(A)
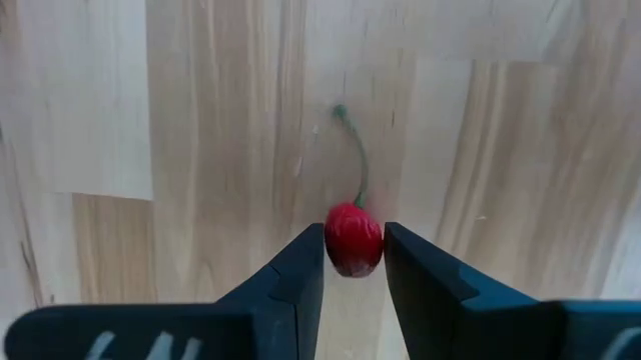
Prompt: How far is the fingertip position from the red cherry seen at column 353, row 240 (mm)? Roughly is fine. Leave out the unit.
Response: 7

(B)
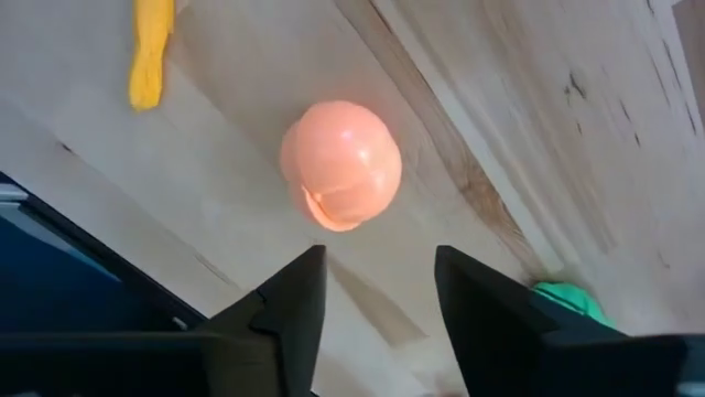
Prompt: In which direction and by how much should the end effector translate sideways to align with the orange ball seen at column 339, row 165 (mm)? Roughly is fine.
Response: 16 to the left

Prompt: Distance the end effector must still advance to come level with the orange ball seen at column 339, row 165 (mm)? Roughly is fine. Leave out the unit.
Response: 40

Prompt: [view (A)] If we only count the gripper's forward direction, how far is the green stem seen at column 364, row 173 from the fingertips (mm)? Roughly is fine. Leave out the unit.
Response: 15

